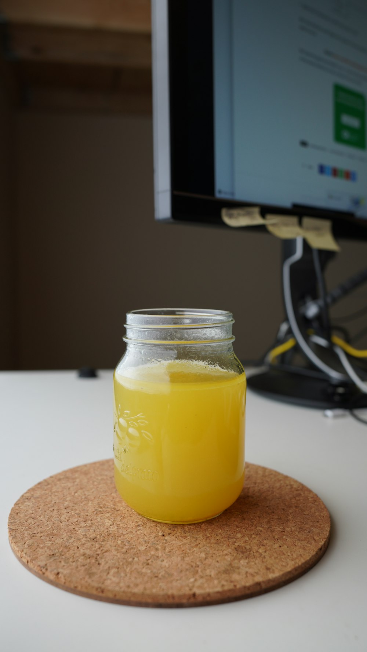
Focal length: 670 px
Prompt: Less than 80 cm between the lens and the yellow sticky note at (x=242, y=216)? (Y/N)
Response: Y.

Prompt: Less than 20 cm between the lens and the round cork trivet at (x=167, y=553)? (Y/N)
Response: N.

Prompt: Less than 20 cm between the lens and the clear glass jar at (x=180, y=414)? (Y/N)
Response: N.

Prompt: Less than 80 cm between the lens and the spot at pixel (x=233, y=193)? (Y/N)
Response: Y.

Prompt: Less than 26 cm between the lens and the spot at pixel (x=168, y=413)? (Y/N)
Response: N.

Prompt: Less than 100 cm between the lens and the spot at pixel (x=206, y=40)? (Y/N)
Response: Y.

